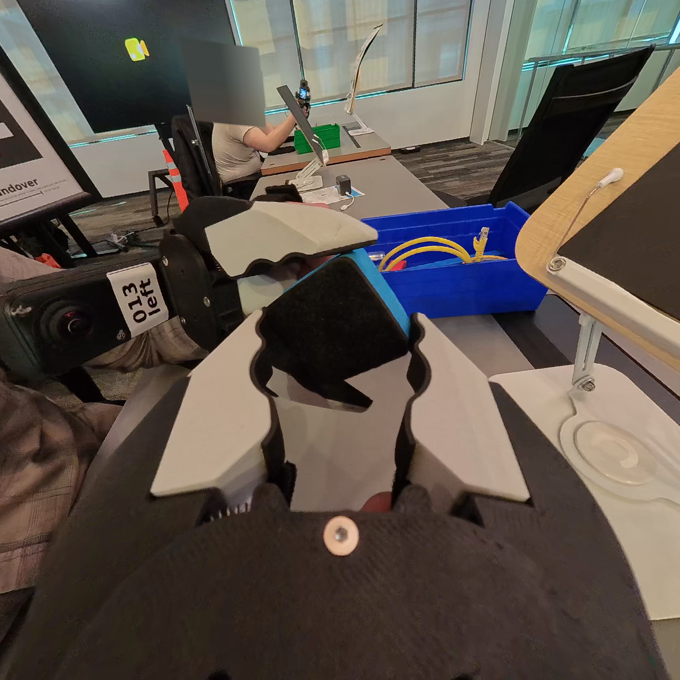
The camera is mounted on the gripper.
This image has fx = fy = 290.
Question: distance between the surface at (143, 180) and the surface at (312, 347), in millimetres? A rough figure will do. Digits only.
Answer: 5536

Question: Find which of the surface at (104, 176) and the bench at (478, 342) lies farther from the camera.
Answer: surface at (104, 176)

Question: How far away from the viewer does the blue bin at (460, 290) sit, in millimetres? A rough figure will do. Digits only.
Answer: 422

